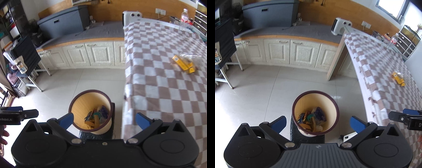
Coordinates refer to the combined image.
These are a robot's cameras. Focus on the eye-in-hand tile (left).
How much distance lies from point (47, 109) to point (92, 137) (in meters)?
0.822

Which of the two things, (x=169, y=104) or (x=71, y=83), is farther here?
(x=71, y=83)

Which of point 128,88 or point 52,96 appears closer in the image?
point 128,88

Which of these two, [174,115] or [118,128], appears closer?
[174,115]

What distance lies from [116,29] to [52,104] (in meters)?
1.252

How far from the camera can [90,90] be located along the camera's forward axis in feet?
1.842

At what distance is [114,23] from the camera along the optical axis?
111.4cm

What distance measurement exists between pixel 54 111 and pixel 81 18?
123.3 cm

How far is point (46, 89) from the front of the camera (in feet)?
4.296

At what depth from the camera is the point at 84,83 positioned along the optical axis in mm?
1264

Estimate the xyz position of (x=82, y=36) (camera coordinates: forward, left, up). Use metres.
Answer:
(0.977, 0.264, 0.615)

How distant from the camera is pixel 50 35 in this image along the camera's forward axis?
3.726 feet

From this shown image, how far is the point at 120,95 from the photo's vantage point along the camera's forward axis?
109.2 centimetres

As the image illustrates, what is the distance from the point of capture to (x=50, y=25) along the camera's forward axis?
98.8cm

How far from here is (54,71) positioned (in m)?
1.502

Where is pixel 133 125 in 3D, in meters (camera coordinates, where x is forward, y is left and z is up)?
(0.198, -0.063, -0.078)

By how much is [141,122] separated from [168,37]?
22.14 inches
